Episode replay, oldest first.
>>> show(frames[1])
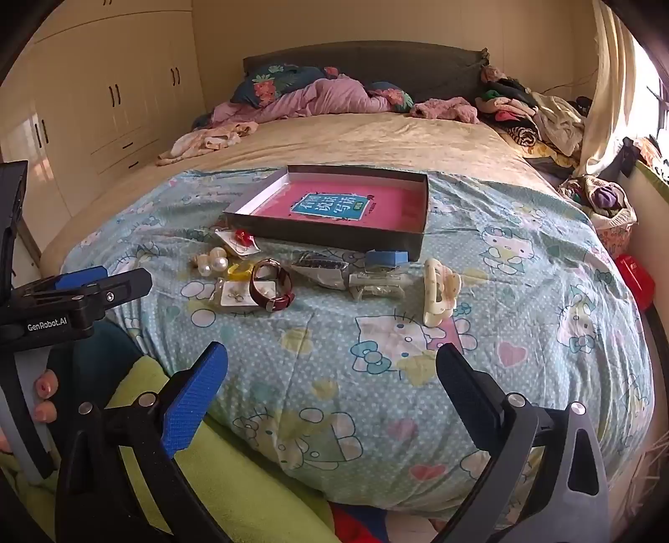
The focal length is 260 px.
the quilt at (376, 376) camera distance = 214 millimetres
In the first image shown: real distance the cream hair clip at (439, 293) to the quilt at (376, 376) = 108 millimetres
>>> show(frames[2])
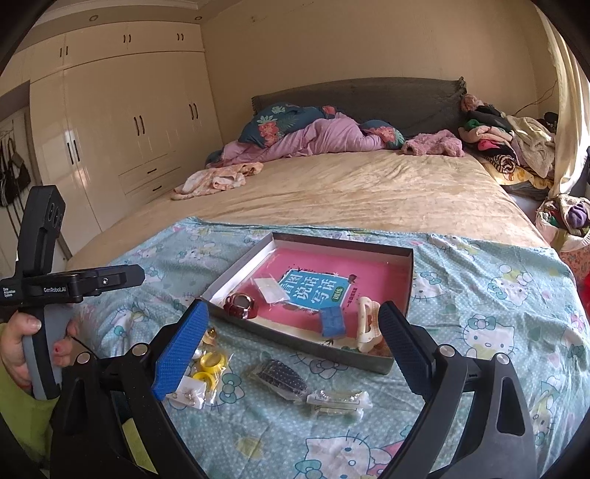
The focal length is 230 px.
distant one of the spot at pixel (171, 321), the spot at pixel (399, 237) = the spot at pixel (399, 237)
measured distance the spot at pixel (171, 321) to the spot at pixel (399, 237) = 492 millimetres
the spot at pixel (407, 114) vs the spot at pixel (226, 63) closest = the spot at pixel (407, 114)
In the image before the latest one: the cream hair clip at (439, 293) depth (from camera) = 250 millimetres
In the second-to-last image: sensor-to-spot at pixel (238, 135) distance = 1143 millimetres
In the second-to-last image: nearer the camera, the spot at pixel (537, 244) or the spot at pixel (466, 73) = the spot at pixel (537, 244)
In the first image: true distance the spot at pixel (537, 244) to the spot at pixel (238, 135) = 1354 millimetres
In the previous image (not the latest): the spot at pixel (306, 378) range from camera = 221 millimetres
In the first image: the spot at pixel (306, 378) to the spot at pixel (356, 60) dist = 2269 millimetres
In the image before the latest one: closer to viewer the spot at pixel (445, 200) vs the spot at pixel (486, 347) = the spot at pixel (486, 347)
